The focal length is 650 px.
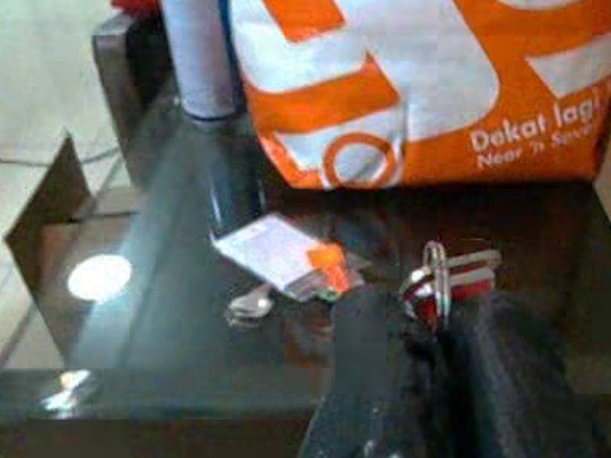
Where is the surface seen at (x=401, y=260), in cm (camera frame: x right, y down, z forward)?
(7.1, 2.3, 48.0)

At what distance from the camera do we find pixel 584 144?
19.76 inches

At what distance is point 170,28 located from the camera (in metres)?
0.66

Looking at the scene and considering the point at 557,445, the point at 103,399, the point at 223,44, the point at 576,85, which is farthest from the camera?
the point at 223,44

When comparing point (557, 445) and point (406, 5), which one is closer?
point (557, 445)

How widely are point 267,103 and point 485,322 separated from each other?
48.0cm

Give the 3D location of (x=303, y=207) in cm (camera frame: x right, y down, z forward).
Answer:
(-0.1, -1.8, 55.0)

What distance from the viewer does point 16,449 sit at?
1.401 feet

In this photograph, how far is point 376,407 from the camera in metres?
0.07

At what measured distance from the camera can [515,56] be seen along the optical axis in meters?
0.46

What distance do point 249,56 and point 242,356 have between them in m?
0.25

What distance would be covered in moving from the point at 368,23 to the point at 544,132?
0.16 metres

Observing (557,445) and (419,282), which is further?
(419,282)

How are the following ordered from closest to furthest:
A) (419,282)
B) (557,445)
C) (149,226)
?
(557,445)
(419,282)
(149,226)

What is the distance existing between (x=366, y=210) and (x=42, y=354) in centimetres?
25.8

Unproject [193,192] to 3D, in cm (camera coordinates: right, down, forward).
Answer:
(-9.6, -3.0, 58.1)

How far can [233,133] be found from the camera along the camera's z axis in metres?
0.66

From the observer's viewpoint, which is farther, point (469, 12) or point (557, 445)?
point (469, 12)

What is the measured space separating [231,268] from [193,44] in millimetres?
266

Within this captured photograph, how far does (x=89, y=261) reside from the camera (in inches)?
20.47

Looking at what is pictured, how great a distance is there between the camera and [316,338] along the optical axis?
0.42m

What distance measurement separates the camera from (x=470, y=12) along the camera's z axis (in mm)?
451

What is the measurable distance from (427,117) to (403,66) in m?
0.04
